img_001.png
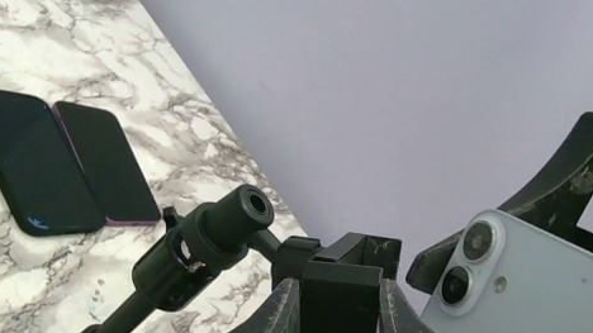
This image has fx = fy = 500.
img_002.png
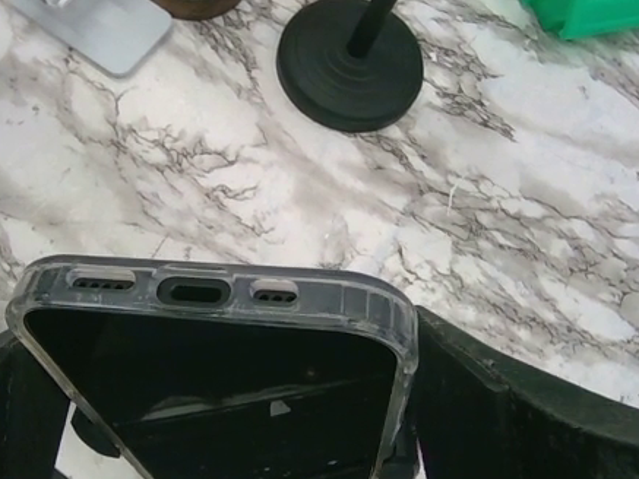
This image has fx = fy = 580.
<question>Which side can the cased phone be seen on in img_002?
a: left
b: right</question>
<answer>a</answer>
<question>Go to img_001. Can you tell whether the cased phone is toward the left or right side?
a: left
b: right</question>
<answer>b</answer>
